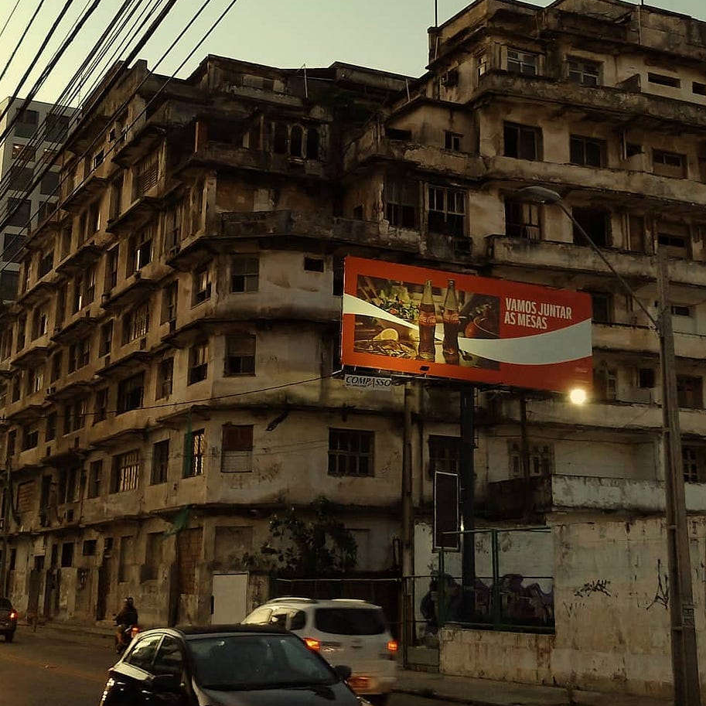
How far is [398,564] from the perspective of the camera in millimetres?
38259

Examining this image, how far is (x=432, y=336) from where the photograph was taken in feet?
102

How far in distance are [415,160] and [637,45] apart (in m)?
13.6

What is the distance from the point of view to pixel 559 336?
33.7 m

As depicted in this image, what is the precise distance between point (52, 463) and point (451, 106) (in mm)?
27916

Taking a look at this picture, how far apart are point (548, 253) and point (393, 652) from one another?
91.4 ft

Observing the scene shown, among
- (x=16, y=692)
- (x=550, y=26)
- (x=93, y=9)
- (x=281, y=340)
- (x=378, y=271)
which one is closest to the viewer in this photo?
(x=93, y=9)

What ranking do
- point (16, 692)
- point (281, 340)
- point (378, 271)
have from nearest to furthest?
point (16, 692)
point (378, 271)
point (281, 340)

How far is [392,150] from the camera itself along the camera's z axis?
4066cm

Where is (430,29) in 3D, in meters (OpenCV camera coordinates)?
(3.97, -16.60, 52.30)

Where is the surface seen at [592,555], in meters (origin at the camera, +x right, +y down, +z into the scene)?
(4.70, 3.97, 20.12)

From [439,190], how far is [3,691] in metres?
28.7

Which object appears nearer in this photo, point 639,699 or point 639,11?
point 639,699

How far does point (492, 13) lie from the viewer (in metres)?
47.6

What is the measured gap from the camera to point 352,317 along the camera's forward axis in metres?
30.4

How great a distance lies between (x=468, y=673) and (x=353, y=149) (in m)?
24.8

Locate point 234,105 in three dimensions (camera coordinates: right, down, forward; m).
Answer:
(-5.22, -10.91, 44.95)

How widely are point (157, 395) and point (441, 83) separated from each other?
19047 millimetres

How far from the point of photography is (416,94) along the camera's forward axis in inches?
1888

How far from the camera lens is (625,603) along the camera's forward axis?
1921 cm

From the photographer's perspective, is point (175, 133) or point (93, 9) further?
point (175, 133)

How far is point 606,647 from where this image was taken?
19455mm

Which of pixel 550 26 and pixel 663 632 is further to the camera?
pixel 550 26
